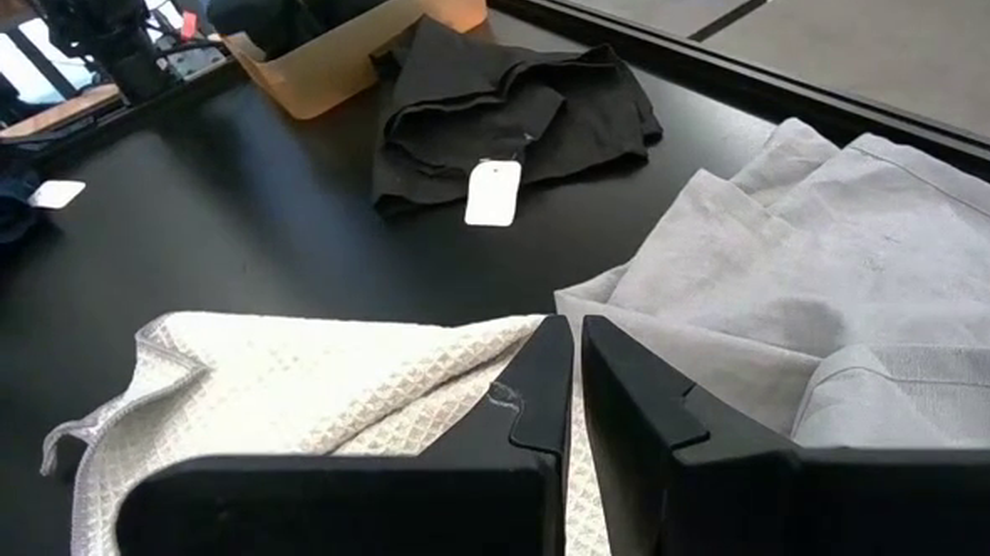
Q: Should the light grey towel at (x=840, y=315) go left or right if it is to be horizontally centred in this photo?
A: left
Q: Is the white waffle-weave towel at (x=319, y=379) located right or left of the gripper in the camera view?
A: left
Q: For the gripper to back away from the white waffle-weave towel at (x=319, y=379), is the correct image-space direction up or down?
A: up
